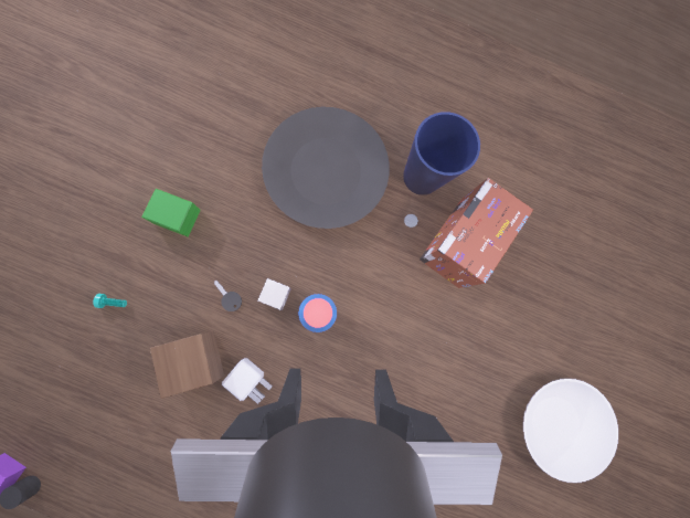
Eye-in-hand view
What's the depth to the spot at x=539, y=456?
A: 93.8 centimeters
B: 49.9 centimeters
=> B: 49.9 centimeters
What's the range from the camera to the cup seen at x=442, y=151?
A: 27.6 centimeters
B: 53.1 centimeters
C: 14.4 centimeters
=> B: 53.1 centimeters
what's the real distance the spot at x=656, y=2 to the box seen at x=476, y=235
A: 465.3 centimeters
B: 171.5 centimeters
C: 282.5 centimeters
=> B: 171.5 centimeters
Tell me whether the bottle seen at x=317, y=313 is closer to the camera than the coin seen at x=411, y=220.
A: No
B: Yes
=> B: Yes
